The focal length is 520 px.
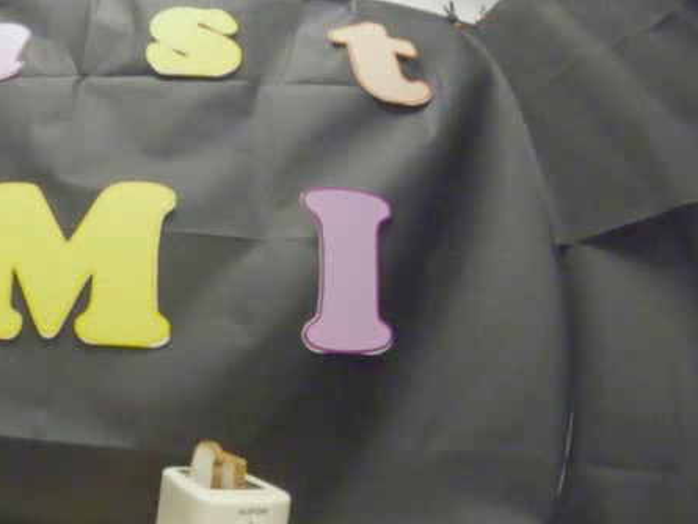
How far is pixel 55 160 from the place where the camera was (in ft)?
2.597

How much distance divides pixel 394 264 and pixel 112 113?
610 mm

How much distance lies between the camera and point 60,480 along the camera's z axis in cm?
59.3

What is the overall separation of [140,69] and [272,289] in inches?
24.16

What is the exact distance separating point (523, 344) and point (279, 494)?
546 mm

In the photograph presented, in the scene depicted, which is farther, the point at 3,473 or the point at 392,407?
the point at 392,407

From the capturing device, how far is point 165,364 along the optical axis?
709mm

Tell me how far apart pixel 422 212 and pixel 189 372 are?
1.688 feet

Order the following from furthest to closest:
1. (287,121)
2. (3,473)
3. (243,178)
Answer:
(287,121), (243,178), (3,473)

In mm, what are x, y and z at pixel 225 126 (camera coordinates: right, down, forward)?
(-211, -299, 929)

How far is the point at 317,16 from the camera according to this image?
1.150 metres

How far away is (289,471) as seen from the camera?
0.729 meters

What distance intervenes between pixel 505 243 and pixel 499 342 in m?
0.203

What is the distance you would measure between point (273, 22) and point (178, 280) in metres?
0.789

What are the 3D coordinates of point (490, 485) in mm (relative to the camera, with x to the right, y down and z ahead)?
(280, 390, 778)

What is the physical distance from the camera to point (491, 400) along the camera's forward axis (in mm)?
824

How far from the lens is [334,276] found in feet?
2.658

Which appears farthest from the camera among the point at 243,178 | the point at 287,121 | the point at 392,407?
the point at 287,121

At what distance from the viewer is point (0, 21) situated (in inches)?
36.94

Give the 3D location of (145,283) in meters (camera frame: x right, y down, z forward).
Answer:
(-0.320, 0.035, 0.747)

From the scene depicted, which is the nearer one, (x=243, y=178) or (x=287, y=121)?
(x=243, y=178)

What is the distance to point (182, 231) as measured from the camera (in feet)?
2.621

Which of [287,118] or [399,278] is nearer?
[399,278]
